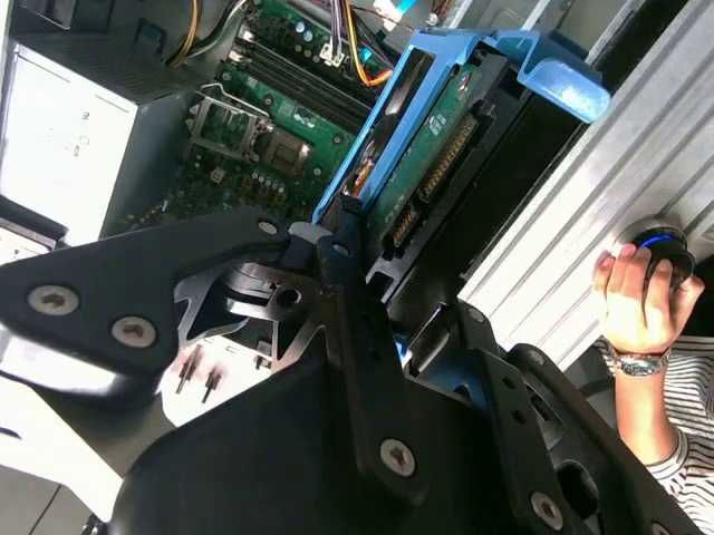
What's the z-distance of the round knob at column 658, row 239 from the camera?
Maybe 466 millimetres.
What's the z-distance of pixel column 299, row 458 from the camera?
Maybe 65 millimetres.
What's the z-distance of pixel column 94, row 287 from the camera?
Maybe 71 millimetres.
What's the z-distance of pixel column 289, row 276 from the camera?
Maybe 115 millimetres.
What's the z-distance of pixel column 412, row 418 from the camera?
Maybe 72 millimetres.
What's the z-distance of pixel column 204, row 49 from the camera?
Maybe 393 millimetres.
